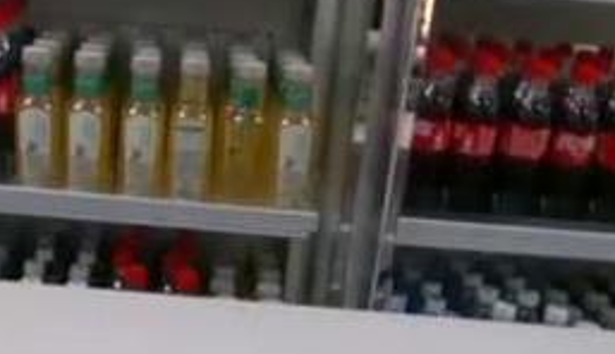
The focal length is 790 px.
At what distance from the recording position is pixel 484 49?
1.279m

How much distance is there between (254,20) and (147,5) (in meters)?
0.191

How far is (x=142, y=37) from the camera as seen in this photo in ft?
4.141

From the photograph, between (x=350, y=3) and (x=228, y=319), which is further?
(x=350, y=3)

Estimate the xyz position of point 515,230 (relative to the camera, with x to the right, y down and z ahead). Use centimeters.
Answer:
(29.4, 8.0, 118.3)

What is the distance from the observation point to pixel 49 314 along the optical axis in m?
0.530

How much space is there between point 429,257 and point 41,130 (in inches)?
28.22

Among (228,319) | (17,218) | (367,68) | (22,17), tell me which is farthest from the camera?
(17,218)

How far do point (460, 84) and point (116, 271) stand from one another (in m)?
0.575

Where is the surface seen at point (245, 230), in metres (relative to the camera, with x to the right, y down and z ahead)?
(-0.091, 0.077, 1.118)

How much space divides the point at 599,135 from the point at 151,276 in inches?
27.11

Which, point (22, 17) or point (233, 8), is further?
point (233, 8)

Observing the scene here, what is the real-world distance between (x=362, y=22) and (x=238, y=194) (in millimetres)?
296

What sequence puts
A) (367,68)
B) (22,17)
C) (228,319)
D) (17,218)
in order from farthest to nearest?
1. (17,218)
2. (22,17)
3. (367,68)
4. (228,319)

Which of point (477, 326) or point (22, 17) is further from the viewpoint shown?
point (22, 17)

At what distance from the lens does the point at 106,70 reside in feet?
3.613

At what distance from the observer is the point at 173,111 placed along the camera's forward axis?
3.643 feet

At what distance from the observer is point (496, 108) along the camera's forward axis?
1.184 m

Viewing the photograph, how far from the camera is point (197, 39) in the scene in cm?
127.4

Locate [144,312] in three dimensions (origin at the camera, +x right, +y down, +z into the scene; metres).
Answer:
(-0.119, 0.098, 0.556)

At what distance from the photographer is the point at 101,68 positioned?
108.2 cm

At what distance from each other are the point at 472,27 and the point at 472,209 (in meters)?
0.406

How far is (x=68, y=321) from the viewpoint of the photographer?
522mm
